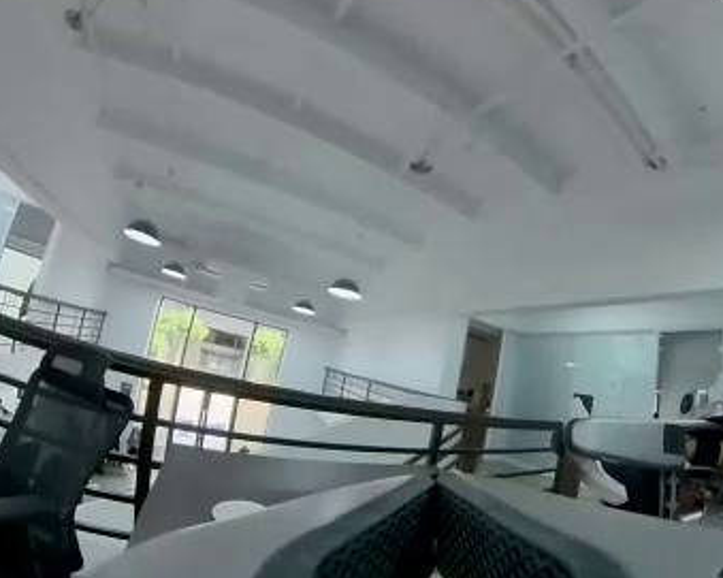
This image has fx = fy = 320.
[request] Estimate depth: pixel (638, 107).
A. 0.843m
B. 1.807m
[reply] B. 1.807m
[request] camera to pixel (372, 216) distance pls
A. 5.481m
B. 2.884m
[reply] A. 5.481m
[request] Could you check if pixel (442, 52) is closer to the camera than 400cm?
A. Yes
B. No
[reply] A. Yes
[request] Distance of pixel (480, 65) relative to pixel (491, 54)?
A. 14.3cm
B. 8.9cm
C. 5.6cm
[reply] A. 14.3cm
